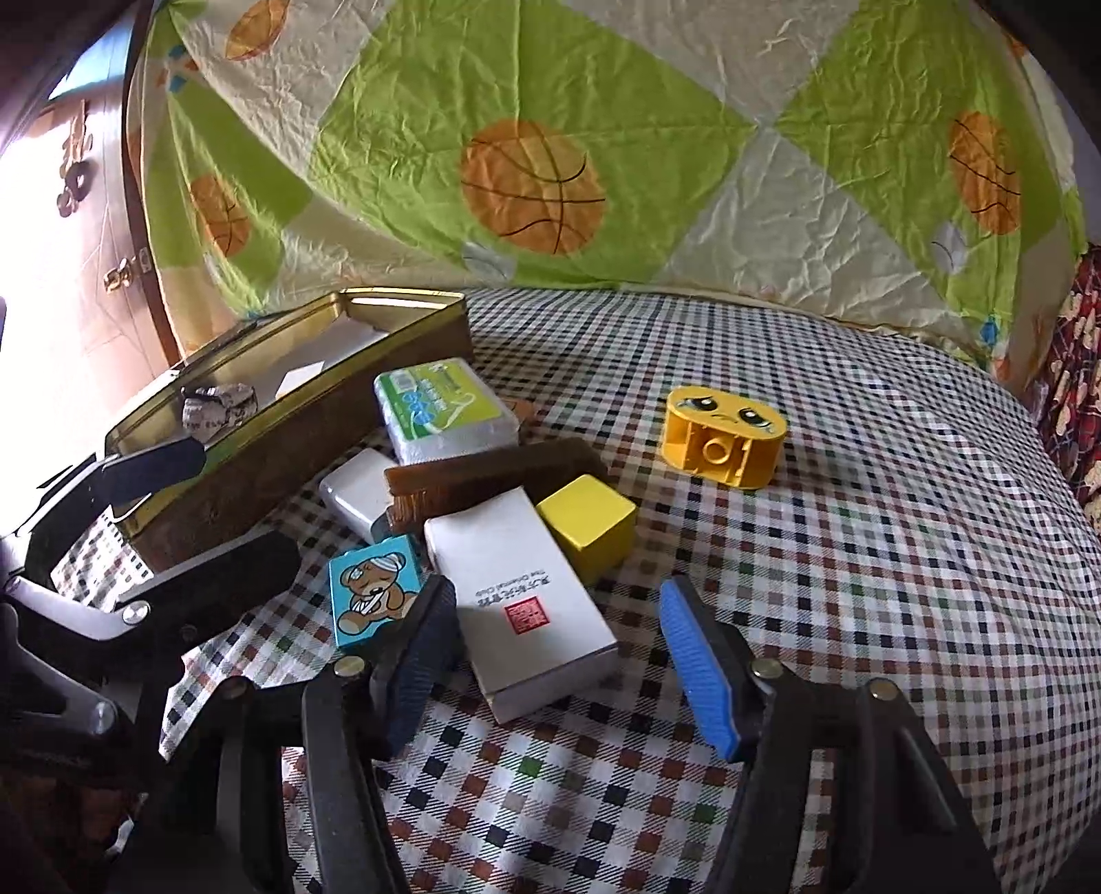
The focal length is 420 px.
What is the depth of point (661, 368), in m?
0.295
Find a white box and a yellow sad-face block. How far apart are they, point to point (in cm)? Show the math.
White box: at (541, 644), depth ≈ 11.2 cm
Yellow sad-face block: at (720, 436), depth ≈ 18.9 cm
Difference in the image plane ≈ 10.5 cm
Depth difference = 18.9 − 11.2 = 7.7 cm
Straight-line distance = √(difference in the image plane² + depth difference²) = √(10.5² + 7.7²) = 13.0 cm
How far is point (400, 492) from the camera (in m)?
0.149
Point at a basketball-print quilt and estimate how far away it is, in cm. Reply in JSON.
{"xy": [281, 190], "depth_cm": 39.6}
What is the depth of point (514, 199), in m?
0.374
